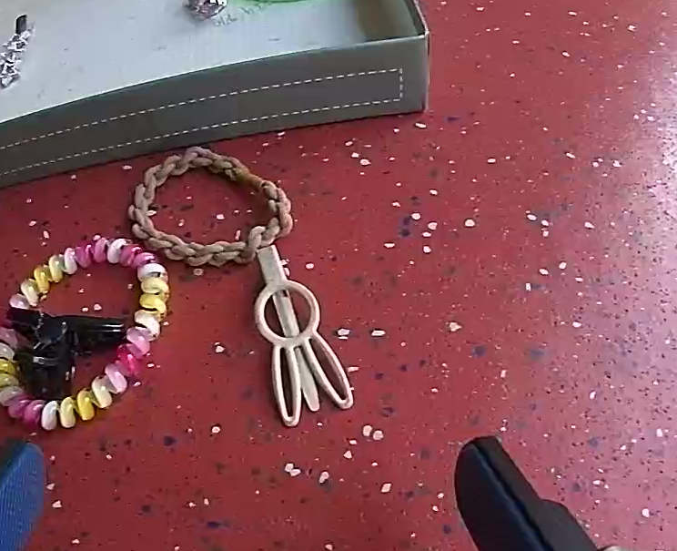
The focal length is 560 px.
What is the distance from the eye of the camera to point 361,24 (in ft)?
0.808

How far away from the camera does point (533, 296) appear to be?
170 millimetres

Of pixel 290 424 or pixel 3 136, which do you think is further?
pixel 3 136

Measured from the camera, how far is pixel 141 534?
0.138 meters

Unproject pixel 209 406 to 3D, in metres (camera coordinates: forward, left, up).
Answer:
(0.158, 0.037, -0.038)

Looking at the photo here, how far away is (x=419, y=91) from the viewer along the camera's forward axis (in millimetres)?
206

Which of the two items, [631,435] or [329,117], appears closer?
[631,435]

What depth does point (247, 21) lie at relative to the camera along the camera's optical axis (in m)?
0.256

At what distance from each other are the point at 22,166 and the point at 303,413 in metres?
0.158

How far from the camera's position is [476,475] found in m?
0.101

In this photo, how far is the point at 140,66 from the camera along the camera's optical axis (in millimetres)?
245

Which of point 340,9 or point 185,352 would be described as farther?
point 340,9

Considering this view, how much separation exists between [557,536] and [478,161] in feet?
0.491

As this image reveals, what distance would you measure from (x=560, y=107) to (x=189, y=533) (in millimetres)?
209

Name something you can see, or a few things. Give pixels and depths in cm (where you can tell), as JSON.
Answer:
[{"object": "beaded bracelet", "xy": [153, 286]}, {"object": "grey tray", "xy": [126, 118], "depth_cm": 19.5}, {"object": "braided band", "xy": [213, 207]}, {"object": "cream clip", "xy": [299, 346], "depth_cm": 16.2}]

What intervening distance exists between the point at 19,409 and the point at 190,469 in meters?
0.060

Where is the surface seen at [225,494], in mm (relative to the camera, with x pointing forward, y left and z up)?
(143, 30, -60)

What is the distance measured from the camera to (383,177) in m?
0.200
